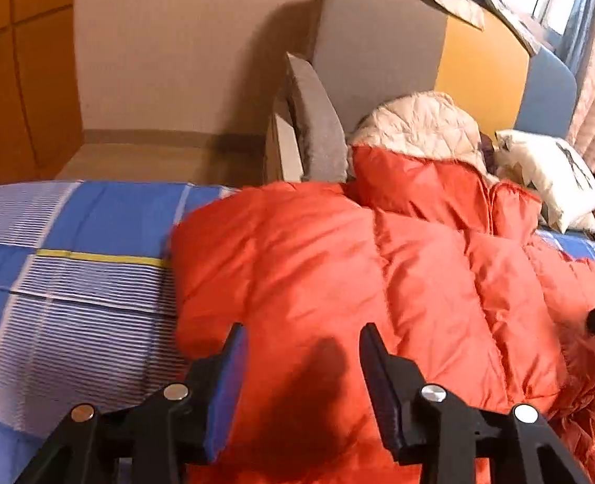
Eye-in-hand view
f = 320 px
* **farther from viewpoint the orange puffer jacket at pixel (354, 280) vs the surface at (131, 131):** The surface at (131, 131)
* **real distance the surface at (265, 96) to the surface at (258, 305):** 47 inches
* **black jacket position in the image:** No black jacket in this image
